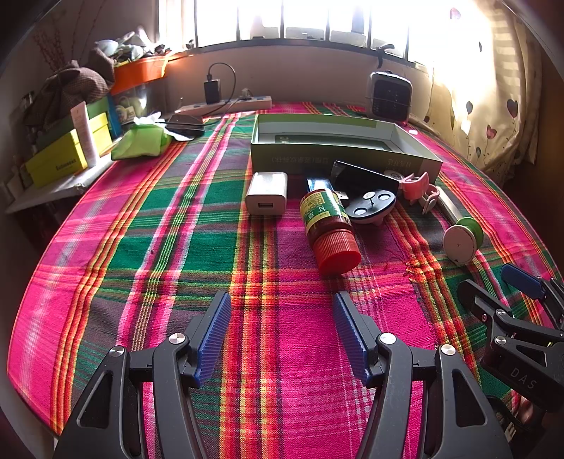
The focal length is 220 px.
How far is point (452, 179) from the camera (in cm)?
25.4
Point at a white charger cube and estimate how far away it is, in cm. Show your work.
Location: (265, 198)
Opposite edges: (246, 193), (286, 193)
Size in pixels = 286 - 246 = 40 px
True size ≈ 3.2 cm
Distance from the camera = focal length * true size / size in pixels = 220 * 3.2 / 40 = 17.6 cm
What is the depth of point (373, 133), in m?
0.323
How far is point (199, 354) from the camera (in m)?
0.067
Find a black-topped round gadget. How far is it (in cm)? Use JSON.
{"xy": [373, 206], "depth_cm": 16.3}
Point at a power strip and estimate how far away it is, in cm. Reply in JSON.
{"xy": [263, 102], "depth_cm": 46.6}
